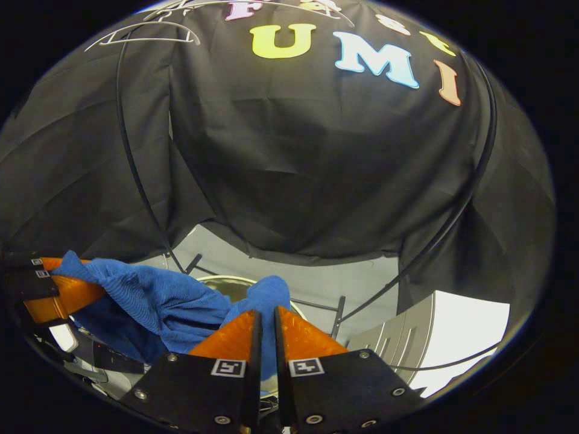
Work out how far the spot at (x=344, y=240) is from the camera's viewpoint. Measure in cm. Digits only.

102.0

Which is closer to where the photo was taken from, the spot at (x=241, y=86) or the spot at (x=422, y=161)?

spot at (x=241, y=86)

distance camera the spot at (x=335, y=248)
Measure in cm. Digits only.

106.4

